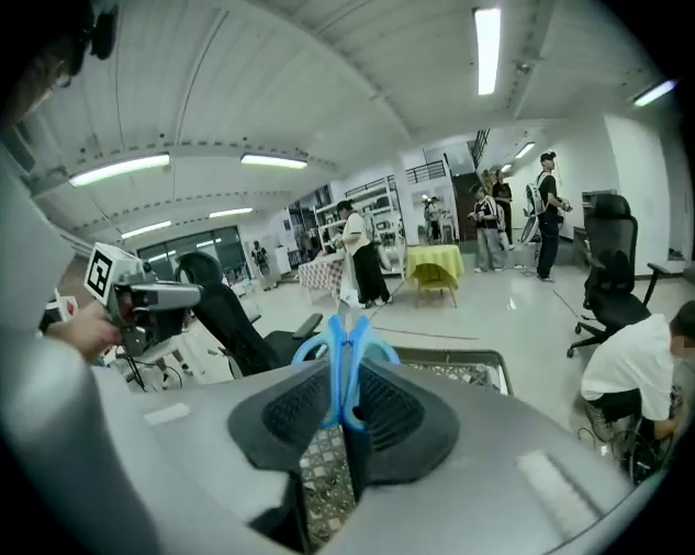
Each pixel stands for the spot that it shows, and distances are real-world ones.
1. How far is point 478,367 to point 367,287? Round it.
Close to 2.0m.
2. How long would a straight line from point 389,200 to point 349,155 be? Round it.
About 1.6m apart.
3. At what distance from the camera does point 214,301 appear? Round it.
Depth: 0.5m.
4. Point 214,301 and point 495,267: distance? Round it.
Around 3.7m.
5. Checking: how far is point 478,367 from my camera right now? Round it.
It's 0.4m away.
